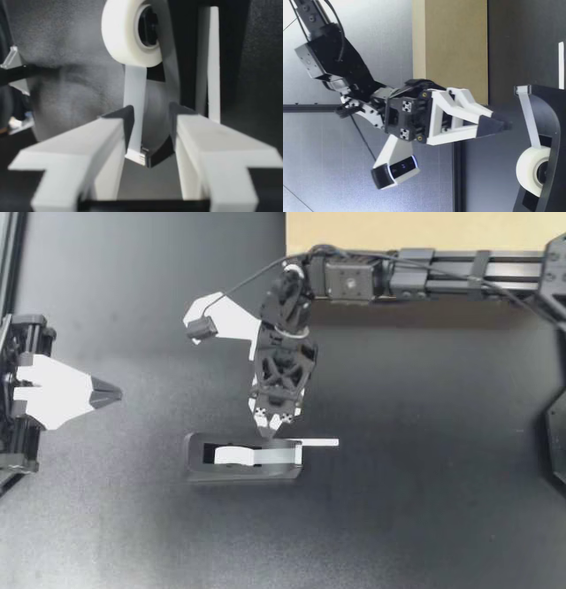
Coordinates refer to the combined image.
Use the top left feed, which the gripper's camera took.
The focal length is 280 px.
Input: farther from camera: the spot at pixel (x=119, y=36) than the spot at pixel (x=155, y=175)?
[A] No
[B] Yes
Output: [A] No
Input: Depth-wise, the spot at pixel (x=133, y=155) or the spot at pixel (x=183, y=8): which comes first?
[A] the spot at pixel (x=133, y=155)
[B] the spot at pixel (x=183, y=8)
Output: [B] the spot at pixel (x=183, y=8)
Input: how far away is the roll at (x=126, y=30) from the camera in this shot
[A] 1.6in
[B] 3.2in
[C] 6.3in
[D] 12.5in
Output: [C] 6.3in
Input: What distance is the spot at pixel (x=203, y=55) from the camera at?
[A] 2.1in
[B] 3.9in
[C] 7.6in
Output: [C] 7.6in
Input: Camera distance of the spot at pixel (x=17, y=33)?
[A] 74.8in
[B] 25.7in
[C] 15.1in
[D] 43.8in
Output: [C] 15.1in
